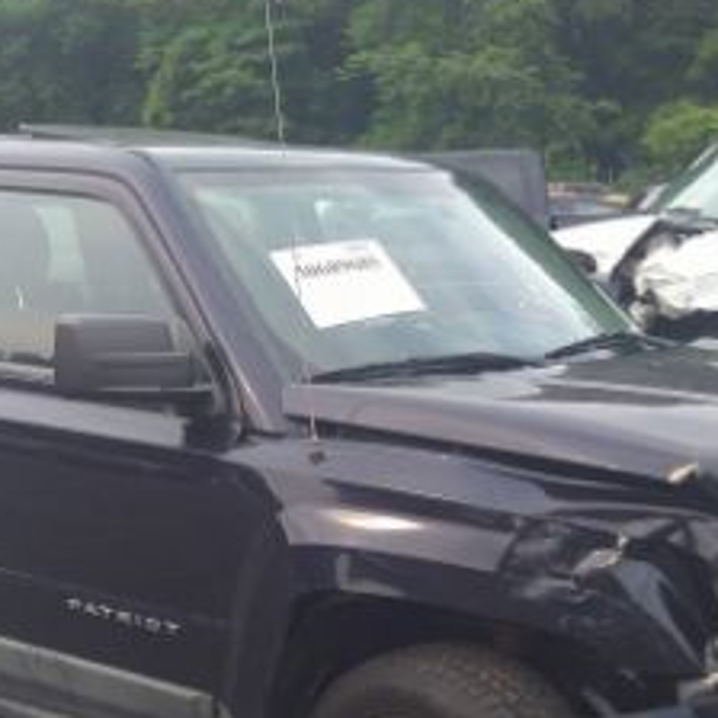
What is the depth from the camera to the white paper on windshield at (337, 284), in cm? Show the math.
Edge pixels: (270, 252), (426, 307)
Real span across the view: about 40.5 cm
Span in pixels = sqrt((426 - 270)^2 + (307 - 252)^2) = 165 px
Focal length: about 1560 px
Depth = focal length * real span / span in pixels = 1560 * 40.5 / 165 = 382.9 cm
